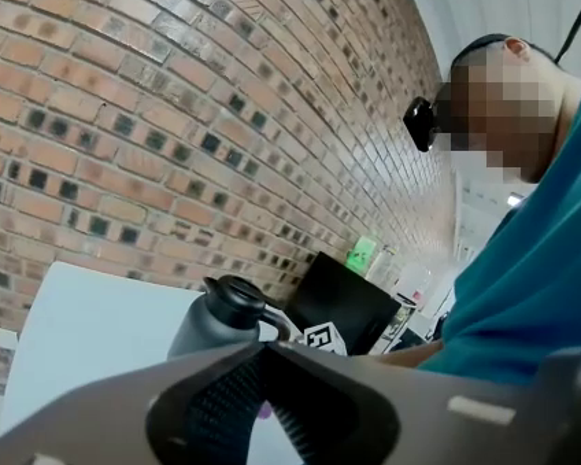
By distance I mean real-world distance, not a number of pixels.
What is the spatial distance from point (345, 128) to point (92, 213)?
0.831 metres

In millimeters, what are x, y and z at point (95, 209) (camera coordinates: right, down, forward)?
(-437, -59, 348)

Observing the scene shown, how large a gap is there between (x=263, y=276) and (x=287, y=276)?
126 millimetres

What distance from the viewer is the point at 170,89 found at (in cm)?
36.0

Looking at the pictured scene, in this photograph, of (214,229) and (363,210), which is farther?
(363,210)

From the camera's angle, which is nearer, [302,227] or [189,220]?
[189,220]

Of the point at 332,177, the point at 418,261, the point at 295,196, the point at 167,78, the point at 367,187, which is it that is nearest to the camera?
the point at 167,78

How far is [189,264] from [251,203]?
10.24 inches

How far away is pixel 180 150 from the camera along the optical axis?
0.429m

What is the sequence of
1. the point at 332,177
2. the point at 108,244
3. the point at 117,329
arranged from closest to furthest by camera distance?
the point at 117,329
the point at 108,244
the point at 332,177

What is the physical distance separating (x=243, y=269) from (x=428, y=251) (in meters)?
2.547

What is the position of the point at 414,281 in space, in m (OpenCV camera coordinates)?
(1.009, 0.385, 1.571)

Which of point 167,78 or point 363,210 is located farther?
point 363,210

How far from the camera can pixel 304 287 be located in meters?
0.901

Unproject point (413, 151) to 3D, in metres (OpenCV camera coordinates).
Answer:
(0.737, -0.479, 1.142)

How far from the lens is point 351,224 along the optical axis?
100.7 centimetres

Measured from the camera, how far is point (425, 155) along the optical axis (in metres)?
1.281

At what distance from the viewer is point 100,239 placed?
0.376 m

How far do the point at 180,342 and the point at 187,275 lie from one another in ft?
1.033

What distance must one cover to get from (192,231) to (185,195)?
0.103 metres

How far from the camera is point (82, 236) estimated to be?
345 mm

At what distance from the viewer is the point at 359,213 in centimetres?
101.3

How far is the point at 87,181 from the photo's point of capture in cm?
31.7
